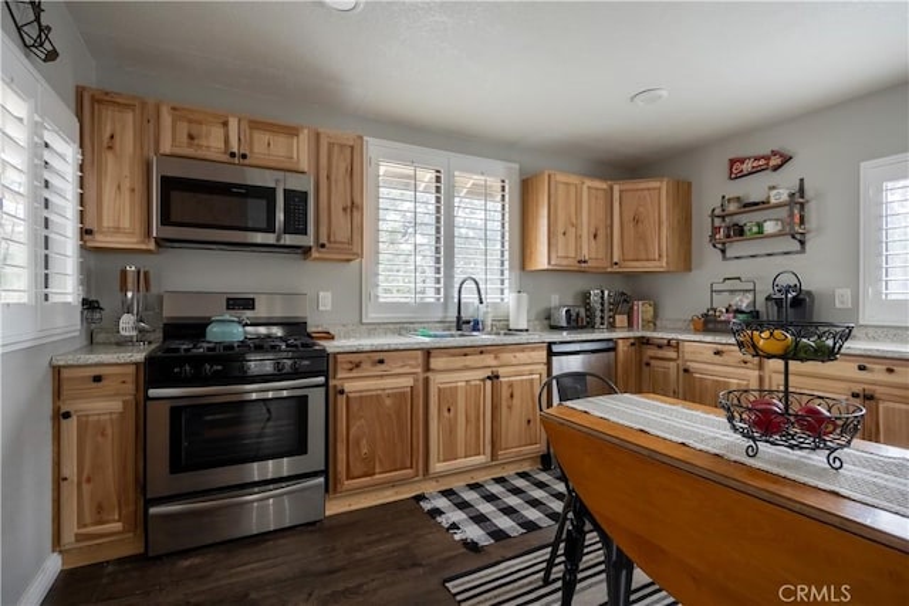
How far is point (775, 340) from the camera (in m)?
1.10
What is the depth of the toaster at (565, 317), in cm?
396.3
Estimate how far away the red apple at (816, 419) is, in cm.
106.2
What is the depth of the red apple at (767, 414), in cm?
108.9
